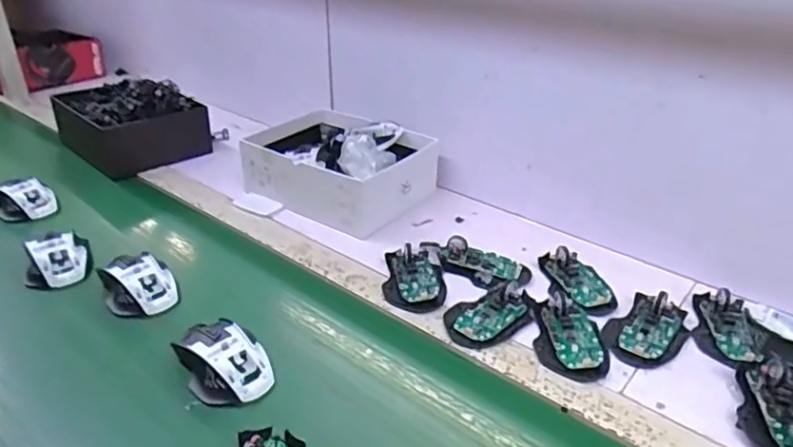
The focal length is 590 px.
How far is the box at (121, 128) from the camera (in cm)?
103.0
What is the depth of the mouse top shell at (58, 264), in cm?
69.6
